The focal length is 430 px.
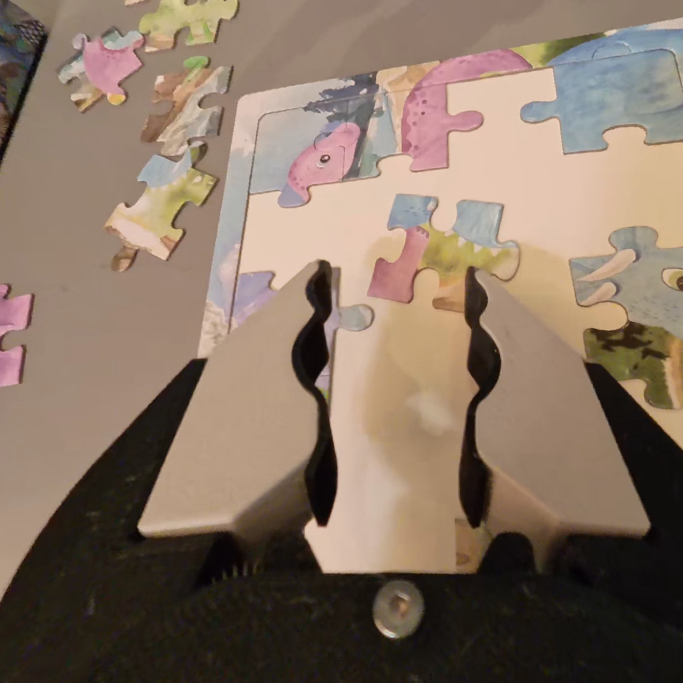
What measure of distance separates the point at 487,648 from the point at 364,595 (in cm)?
1.5

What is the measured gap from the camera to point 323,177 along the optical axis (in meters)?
0.195

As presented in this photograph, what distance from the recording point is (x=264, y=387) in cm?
9.0

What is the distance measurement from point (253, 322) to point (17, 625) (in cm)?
6.5

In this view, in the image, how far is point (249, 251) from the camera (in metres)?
0.199

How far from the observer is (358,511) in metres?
0.154

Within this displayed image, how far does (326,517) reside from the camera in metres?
0.150

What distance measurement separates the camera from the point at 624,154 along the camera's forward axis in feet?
0.487

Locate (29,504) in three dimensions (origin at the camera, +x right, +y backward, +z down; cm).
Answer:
(-12.4, -20.4, 6.5)

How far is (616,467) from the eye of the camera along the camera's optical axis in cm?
6.6

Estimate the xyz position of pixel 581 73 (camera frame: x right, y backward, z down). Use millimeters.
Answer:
(102, -162, -114)

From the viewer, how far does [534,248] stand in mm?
153

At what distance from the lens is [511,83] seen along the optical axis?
173mm

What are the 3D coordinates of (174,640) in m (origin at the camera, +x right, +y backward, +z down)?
(-0.017, -0.053, 0.032)
